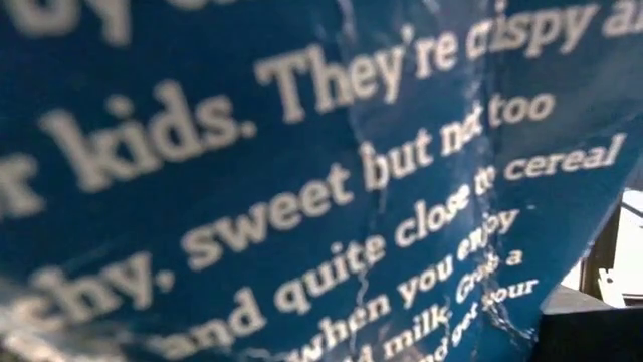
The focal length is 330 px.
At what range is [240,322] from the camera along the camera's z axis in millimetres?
52

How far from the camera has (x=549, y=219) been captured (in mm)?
67

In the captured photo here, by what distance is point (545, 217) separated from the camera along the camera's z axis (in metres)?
0.067

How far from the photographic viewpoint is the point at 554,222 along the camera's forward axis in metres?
0.068
